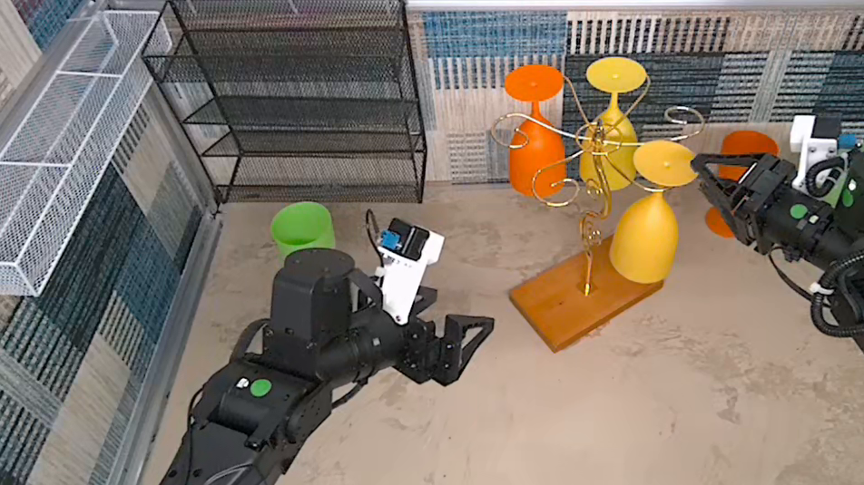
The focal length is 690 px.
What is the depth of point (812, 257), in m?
0.664
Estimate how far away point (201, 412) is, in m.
0.507
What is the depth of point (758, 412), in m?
0.966
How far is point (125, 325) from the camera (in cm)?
100.3
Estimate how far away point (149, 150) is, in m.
1.082
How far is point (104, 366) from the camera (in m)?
0.941
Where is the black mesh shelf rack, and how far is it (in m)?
(286, 100), 1.130 m
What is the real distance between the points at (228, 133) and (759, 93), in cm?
88.6
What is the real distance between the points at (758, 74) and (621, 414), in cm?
60.0
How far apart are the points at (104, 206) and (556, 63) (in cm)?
69.5
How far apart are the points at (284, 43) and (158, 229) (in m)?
0.362
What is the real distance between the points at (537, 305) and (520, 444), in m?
0.220
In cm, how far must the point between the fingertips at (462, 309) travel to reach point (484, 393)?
27.9
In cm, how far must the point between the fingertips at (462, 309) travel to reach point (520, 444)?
28.9
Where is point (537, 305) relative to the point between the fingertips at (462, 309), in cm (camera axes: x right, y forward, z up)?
9.1, 32.0, -1.9
